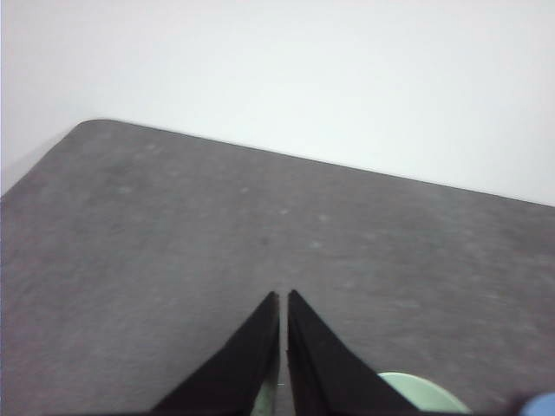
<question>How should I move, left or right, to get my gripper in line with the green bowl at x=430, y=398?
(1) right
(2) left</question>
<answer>1</answer>
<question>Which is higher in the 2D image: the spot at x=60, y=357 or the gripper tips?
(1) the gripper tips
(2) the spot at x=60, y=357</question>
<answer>1</answer>
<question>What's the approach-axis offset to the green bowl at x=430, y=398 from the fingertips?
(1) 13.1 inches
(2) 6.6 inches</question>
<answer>2</answer>
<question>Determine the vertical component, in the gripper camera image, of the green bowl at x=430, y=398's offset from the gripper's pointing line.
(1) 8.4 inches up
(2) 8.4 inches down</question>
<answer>2</answer>
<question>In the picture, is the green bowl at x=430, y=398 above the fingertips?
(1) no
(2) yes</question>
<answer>1</answer>
